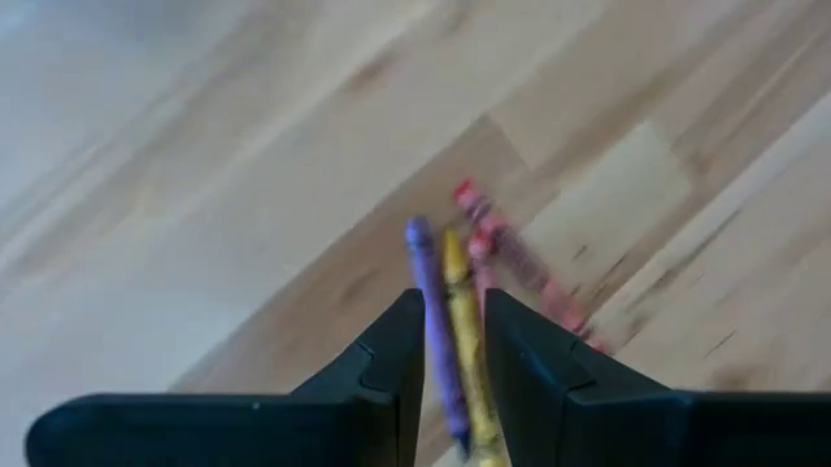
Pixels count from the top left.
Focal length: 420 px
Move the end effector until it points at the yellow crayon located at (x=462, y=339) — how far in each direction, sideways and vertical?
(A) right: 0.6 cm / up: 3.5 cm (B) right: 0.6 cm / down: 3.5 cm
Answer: B
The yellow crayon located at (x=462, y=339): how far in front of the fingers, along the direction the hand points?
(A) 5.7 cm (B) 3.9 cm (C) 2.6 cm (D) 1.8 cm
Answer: B
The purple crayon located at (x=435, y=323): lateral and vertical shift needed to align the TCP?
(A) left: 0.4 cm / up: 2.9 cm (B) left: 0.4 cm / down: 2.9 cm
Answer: B
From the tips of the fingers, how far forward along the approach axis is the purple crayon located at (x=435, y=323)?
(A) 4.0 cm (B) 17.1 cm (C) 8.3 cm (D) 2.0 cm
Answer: A
